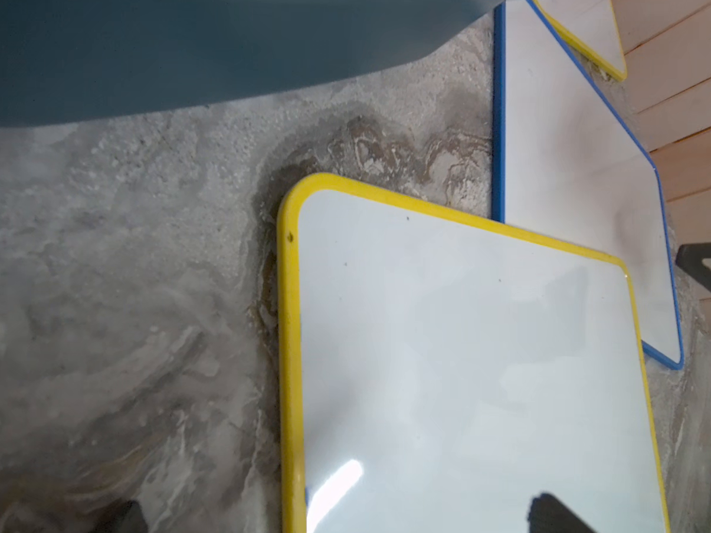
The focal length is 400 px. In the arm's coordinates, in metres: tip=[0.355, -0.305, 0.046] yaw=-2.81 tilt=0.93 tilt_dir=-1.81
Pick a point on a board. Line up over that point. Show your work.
Board: pixel (463, 372)
Going straight down, the gripper lands at: (280, 493)
Gap right in the image ~ 0.088 m
Gap up in the image ~ 0.036 m
Image right, in the arm's axes = (cos(yaw), sin(yaw)) = (cos(-2.81), sin(-2.81)) = (-0.946, -0.326)
Image up, in the arm's axes = (-sin(yaw), cos(yaw)) = (0.326, -0.946)
Move = gap right * image right + gap up * image up = 0.088 * (-0.946, -0.326) + 0.036 * (0.326, -0.946) = (-0.072, -0.063) m
Goal = tip + move = (0.355, -0.305) + (-0.072, -0.063) = (0.283, -0.368) m
Length of the move = sqrt((-0.072)**2 + (-0.063)**2) = 0.096 m
Lined up before moving (within 0.02 m)? 0.096 >= 0.02, so no
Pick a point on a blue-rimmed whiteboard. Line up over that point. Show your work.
Blue-rimmed whiteboard: pixel (577, 188)
Going straight down, the gripper lands at: (280, 493)
Gap right in the image ~ 0.240 m
Gap up in the image ~ 0.169 m
Image right, in the arm's axes = (cos(yaw), sin(yaw)) = (cos(-2.81), sin(-2.81)) = (-0.946, -0.326)
Image up, in the arm's axes = (-sin(yaw), cos(yaw)) = (0.326, -0.946)
Move = gap right * image right + gap up * image up = 0.240 * (-0.946, -0.326) + 0.169 * (0.326, -0.946) = (-0.172, -0.238) m
Goal = tip + move = (0.355, -0.305) + (-0.172, -0.238) = (0.183, -0.543) m
Length of the move = sqrt((-0.172)**2 + (-0.238)**2) = 0.294 m
Lined up before moving (within 0.02 m)? 0.294 >= 0.02, so no
